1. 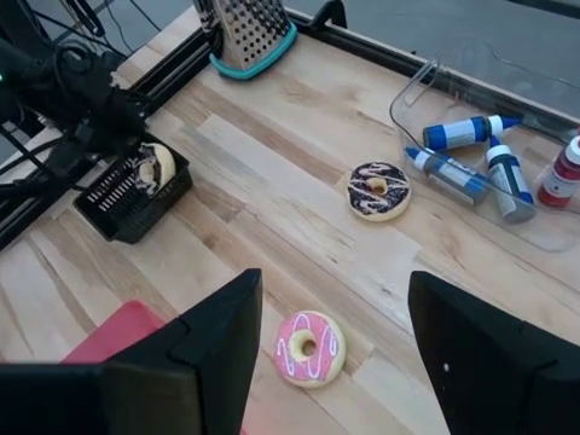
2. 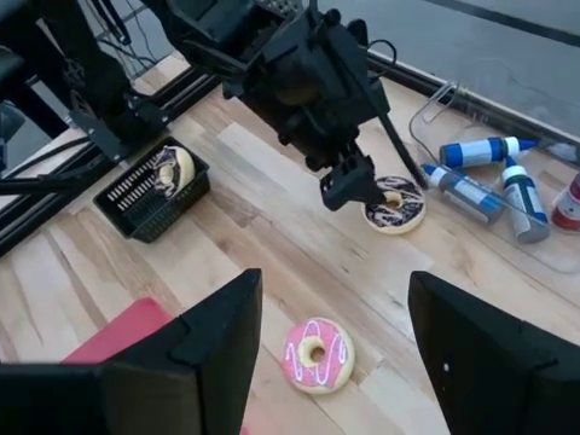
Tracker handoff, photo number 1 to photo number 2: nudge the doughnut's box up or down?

Down

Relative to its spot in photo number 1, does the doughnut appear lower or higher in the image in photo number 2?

Lower

